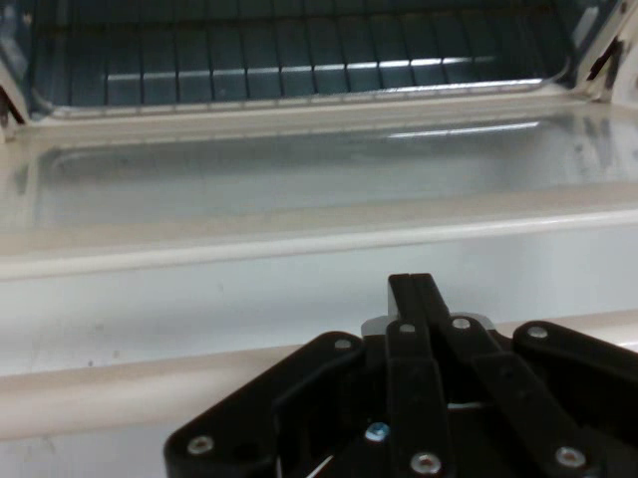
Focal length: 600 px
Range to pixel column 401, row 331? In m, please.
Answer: About 0.147 m
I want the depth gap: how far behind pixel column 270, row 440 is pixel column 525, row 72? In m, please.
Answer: About 0.341 m
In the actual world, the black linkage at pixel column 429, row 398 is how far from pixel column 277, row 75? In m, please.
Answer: About 0.360 m
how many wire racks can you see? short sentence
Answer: There is one wire rack visible.
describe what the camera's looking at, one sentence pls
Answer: A black gripper is in front of what looks like a small white toaster oven with its door folded open and a wire rack inside.
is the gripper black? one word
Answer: Yes
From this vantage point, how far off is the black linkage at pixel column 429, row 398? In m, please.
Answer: About 0.110 m
